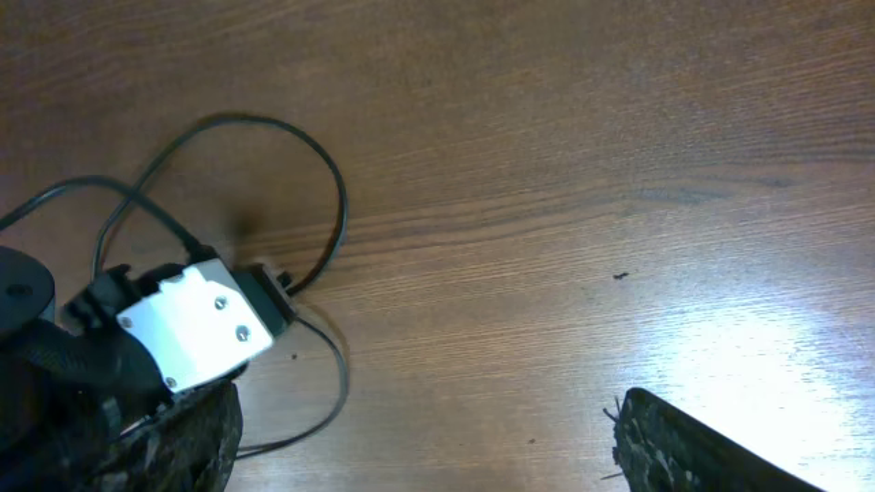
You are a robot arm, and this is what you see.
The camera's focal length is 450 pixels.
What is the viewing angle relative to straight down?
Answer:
~15 deg
